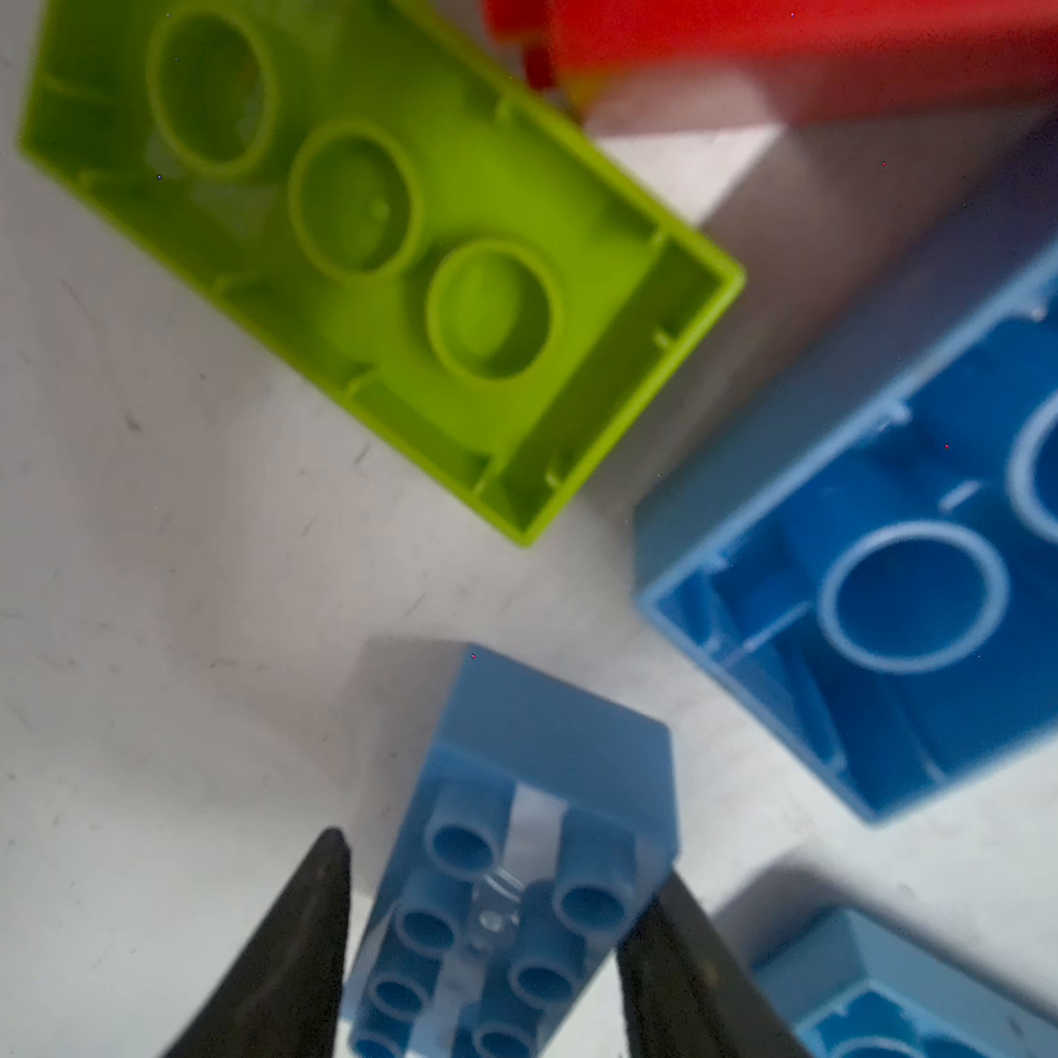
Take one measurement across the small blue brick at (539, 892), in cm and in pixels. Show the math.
Actual size ≈ 2.9 cm
Opposite edges: (394, 843), (632, 924)
Size in pixels = √((632 − 394)² + (924 − 843)²) = 251 px
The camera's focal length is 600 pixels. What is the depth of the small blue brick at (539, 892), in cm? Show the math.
Distance from the camera = focal length × actual size ÷ size in pixels = 600 × 2.9 ÷ 251 = 6.9 cm
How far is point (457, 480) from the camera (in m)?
0.063
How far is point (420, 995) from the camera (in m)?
0.082
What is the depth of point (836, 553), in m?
0.049
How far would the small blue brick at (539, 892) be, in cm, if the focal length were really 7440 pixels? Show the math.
Distance from the camera = focal length × actual size ÷ size in pixels = 7440 × 2.9 ÷ 251 = 86.0 cm
